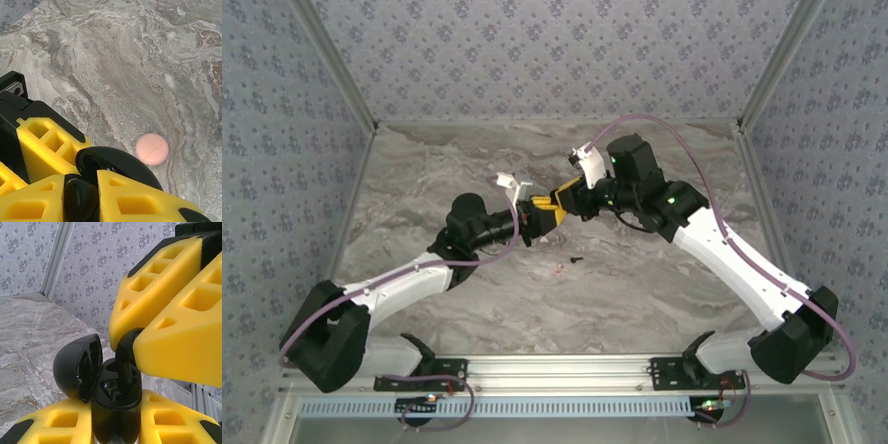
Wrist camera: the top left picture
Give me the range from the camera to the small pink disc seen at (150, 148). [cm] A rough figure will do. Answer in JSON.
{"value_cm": 36}
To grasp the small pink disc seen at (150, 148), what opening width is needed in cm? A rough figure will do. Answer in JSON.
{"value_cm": 5}
